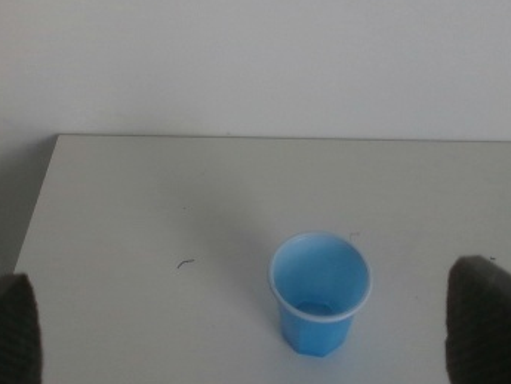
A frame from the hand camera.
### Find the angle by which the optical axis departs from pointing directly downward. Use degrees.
41

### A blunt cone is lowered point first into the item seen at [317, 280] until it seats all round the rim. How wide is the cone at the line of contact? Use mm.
61

